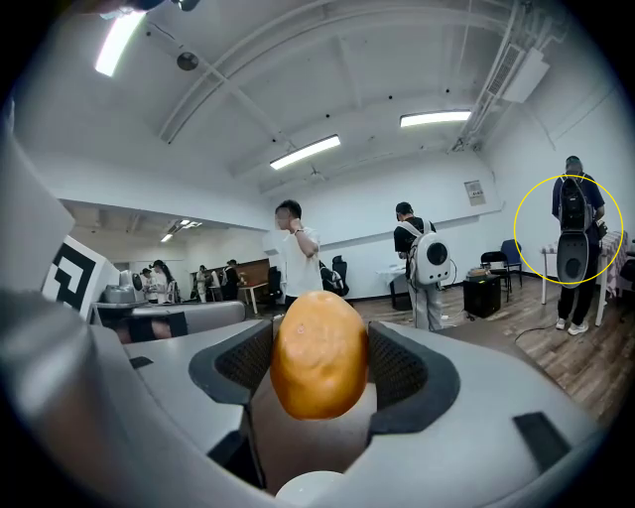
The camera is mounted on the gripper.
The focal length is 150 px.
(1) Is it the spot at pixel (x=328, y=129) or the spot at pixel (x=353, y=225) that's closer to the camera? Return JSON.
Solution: {"estimate": "spot at pixel (x=328, y=129)"}
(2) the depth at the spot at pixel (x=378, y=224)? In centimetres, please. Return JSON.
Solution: {"estimate_cm": 353}
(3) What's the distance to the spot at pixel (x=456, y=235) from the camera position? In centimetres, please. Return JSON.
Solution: {"estimate_cm": 283}
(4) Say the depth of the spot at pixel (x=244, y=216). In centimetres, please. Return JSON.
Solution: {"estimate_cm": 356}
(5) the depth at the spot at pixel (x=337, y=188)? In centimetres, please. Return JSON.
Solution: {"estimate_cm": 390}
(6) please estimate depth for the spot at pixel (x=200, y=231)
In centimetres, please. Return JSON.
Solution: {"estimate_cm": 653}
